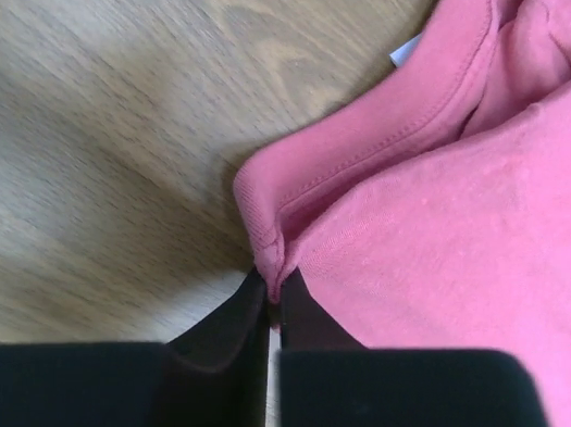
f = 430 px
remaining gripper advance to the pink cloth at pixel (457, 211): 33 millimeters
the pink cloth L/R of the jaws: right
